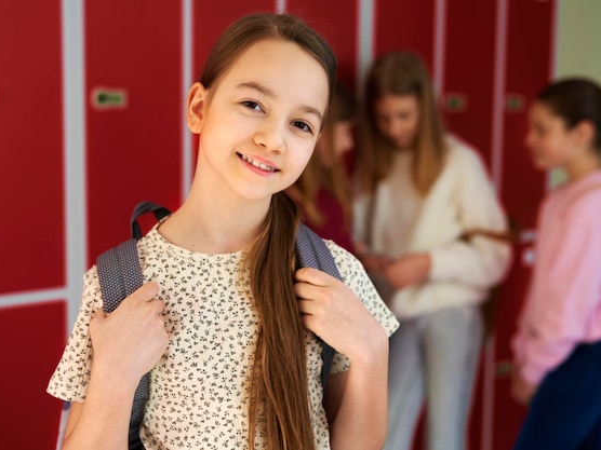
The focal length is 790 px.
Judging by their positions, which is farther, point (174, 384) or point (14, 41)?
point (14, 41)

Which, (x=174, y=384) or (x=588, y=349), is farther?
(x=588, y=349)

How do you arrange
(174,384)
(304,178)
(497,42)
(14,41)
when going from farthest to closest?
(497,42)
(304,178)
(14,41)
(174,384)

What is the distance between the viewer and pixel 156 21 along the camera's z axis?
218 centimetres

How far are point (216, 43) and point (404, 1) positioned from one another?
1796mm

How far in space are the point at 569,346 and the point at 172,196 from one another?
4.43ft

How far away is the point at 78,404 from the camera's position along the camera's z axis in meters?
1.16

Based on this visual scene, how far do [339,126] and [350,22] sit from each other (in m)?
0.39

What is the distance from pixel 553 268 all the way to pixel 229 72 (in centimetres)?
170

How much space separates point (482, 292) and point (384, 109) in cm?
74

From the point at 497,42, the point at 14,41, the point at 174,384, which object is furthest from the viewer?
the point at 497,42

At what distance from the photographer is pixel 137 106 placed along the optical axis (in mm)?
2166

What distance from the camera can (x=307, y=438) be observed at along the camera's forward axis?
116 centimetres

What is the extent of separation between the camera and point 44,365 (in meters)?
2.00

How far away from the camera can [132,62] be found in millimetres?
2145

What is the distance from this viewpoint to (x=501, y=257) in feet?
9.05

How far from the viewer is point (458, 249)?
265 centimetres

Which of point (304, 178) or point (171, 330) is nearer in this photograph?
point (171, 330)

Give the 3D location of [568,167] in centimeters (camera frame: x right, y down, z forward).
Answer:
(92, -20, 273)

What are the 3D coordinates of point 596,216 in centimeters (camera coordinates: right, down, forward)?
(94, -3, 251)

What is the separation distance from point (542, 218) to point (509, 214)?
2.10 ft

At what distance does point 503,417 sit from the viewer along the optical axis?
11.5ft

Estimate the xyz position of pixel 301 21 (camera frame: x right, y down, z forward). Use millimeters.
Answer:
(1, -313, 1218)
